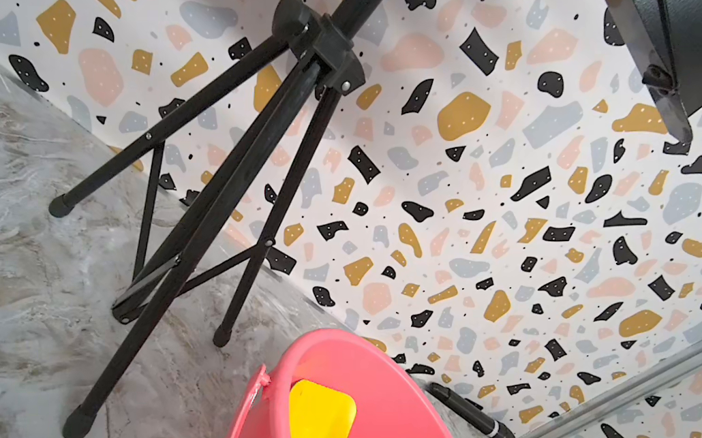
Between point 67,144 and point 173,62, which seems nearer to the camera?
point 67,144

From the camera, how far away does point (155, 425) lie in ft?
1.211

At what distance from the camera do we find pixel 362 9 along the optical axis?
12.16 inches

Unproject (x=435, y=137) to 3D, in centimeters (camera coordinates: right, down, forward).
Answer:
(10.8, -9.5, 64.8)

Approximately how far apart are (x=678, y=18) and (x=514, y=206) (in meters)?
0.433

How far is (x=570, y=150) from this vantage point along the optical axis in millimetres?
678

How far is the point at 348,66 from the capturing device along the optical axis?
1.043ft

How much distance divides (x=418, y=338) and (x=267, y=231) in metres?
0.479

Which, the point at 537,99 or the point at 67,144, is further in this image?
the point at 537,99

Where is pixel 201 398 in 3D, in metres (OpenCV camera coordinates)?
(-0.150, 0.168, 0.423)

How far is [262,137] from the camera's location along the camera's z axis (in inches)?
11.92

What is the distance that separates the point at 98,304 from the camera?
0.407 m

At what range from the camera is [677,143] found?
689 millimetres

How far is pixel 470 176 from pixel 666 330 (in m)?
0.481

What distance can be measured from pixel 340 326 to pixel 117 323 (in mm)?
390

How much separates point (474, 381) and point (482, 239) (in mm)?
296

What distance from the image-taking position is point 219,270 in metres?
0.406

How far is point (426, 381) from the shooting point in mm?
849

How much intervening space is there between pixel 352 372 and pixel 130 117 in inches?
17.01

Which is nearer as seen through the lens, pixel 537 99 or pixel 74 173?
pixel 74 173

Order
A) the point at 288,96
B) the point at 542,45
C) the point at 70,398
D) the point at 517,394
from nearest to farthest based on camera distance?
the point at 288,96, the point at 70,398, the point at 542,45, the point at 517,394

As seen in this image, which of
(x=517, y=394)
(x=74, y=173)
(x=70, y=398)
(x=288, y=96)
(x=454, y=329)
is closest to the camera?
(x=288, y=96)

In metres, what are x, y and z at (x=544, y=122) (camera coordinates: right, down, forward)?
(0.247, -0.110, 0.655)
